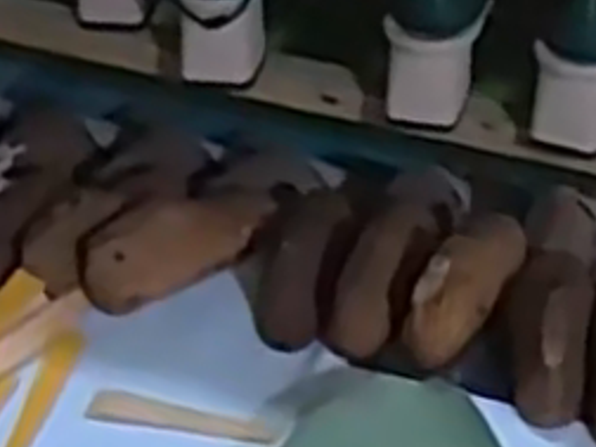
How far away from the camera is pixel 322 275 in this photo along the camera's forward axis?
35.36 inches

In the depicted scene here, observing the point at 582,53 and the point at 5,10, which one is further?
the point at 5,10

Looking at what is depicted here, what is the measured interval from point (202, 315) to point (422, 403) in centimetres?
17.4

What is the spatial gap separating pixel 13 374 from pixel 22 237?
3.57 inches

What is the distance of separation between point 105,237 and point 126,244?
1.4 cm

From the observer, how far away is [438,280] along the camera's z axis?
861mm

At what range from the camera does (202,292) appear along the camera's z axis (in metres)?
0.927

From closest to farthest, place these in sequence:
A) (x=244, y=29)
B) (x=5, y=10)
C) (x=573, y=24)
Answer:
(x=573, y=24)
(x=244, y=29)
(x=5, y=10)

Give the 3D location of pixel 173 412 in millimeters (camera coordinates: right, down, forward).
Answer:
(-72, 111, 860)

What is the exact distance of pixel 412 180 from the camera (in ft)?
3.426

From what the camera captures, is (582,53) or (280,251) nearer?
(582,53)

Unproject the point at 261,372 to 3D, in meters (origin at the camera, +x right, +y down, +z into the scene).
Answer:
(-0.022, 0.091, 0.880)

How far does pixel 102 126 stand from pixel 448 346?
0.447 m

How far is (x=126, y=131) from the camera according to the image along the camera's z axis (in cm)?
120.8

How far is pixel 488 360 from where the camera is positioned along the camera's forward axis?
34.50 inches

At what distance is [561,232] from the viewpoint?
3.405 feet

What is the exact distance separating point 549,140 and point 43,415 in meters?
0.342

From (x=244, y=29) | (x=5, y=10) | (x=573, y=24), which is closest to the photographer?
(x=573, y=24)

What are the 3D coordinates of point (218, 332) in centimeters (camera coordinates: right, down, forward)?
(-4.9, 6.8, 90.4)

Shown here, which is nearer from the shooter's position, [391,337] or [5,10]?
[391,337]

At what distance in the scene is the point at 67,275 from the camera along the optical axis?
0.922 meters

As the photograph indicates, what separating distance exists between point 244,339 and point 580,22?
0.286 m

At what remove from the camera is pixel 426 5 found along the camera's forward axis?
842 millimetres
